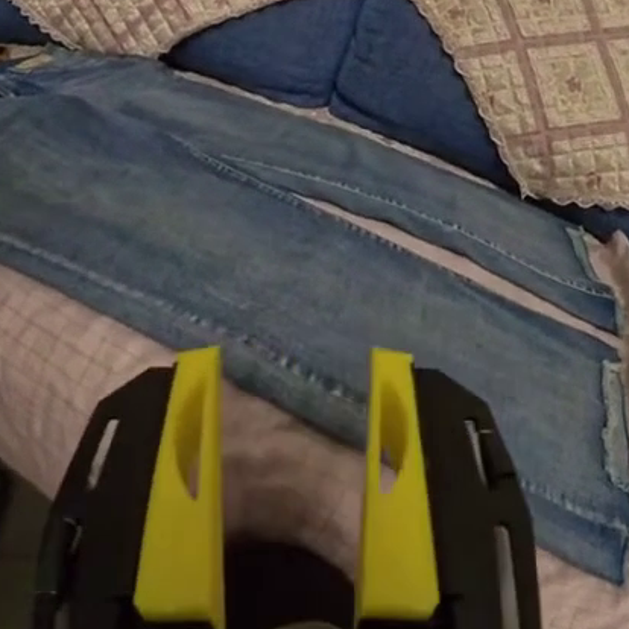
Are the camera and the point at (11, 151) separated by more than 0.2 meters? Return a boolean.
True

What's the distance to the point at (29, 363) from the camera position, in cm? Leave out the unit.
28.9

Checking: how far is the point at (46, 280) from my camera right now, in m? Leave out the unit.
0.318

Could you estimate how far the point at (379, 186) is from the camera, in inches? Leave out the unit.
22.0

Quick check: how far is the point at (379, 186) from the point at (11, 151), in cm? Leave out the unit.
46.5

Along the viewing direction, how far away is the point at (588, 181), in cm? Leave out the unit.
60.1

